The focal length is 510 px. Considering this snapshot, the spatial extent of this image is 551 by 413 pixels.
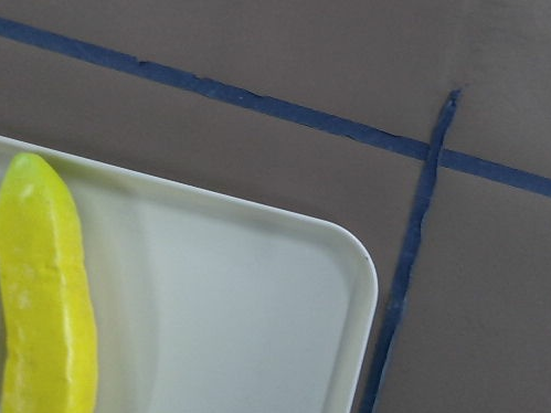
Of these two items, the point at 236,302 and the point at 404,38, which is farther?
the point at 404,38

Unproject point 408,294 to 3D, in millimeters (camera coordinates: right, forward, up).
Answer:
(70, 269, -46)

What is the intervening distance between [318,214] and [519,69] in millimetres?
142

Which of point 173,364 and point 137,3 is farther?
point 137,3

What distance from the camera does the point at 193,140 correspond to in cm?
27.2

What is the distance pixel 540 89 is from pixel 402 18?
3.46 inches

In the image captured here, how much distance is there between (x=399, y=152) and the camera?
276 mm

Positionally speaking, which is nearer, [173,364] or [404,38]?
[173,364]

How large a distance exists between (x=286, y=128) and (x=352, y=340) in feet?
0.379

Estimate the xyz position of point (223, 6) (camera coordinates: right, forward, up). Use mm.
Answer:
(-28, 280, 110)

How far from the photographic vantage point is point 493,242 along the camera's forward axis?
0.896ft

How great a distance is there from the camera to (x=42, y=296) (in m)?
0.232

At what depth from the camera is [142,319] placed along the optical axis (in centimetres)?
26.0

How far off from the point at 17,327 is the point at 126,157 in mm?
95

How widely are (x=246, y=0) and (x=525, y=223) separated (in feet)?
0.640

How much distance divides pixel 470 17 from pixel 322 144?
113mm

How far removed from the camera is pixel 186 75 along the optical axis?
0.276m

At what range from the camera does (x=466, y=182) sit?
27.6 centimetres

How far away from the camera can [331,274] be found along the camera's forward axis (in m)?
0.265

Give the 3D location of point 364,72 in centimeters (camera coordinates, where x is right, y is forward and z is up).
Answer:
(4.9, 28.0, 7.4)

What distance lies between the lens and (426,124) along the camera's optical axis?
0.912 feet
